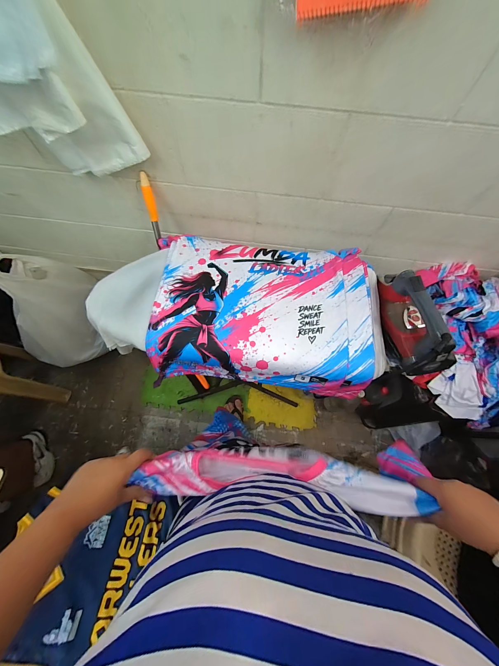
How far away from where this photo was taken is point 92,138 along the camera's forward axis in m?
0.592

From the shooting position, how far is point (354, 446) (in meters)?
1.170

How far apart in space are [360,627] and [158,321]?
0.567 metres

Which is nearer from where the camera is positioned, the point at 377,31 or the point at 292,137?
the point at 377,31

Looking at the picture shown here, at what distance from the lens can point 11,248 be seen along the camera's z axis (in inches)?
43.43

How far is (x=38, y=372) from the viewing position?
1.321 meters

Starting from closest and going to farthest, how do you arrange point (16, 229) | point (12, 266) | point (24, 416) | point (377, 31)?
point (377, 31), point (12, 266), point (16, 229), point (24, 416)

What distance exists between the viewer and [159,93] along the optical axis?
538 millimetres

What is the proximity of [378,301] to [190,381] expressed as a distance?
37.92 inches

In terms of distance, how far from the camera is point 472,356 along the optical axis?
793 millimetres

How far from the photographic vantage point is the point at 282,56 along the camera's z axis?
1.474 feet

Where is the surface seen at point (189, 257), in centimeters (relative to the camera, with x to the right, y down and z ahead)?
(-16.3, -20.5, 65.5)

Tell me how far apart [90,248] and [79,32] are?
2.505 feet

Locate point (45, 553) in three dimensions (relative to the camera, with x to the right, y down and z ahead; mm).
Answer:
(-239, 258, 282)

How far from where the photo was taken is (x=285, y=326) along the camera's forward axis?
59.5 centimetres

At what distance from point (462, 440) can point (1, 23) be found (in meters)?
1.918

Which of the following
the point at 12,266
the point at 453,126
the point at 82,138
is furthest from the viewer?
the point at 12,266

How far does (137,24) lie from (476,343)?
1185 mm

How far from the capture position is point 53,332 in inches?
40.99

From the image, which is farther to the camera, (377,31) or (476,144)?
(476,144)

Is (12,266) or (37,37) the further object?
(12,266)

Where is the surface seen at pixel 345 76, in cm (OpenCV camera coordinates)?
(18.6, -49.5, 46.4)

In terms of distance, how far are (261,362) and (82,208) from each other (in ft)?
2.781
